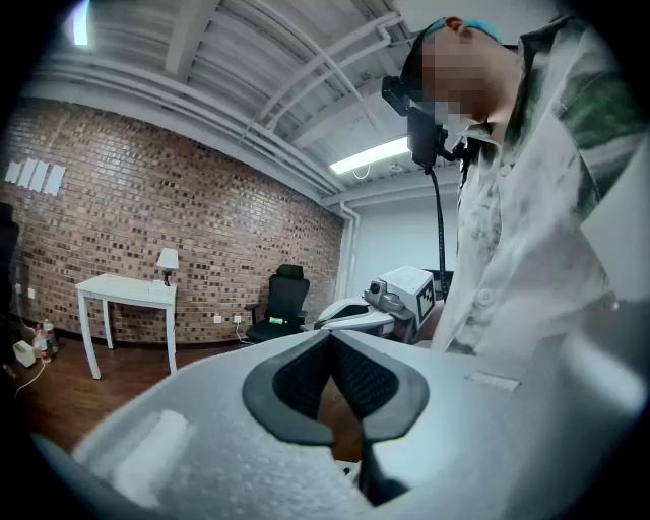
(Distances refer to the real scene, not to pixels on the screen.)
pixel (256, 255) distance from pixel (354, 156) ... 5 feet
pixel (399, 263) z-depth ... 7 feet
line length pixel (225, 157) to pixel (428, 191) ... 9 feet
pixel (396, 169) range from camera ... 7 feet
pixel (225, 157) camera range ... 5 feet
real distance pixel (339, 296) to pixel (396, 169) ... 8 feet
pixel (339, 296) depth value ... 9 feet
nearer to lens (pixel (354, 156) / pixel (428, 191)) ... Pixel (354, 156)
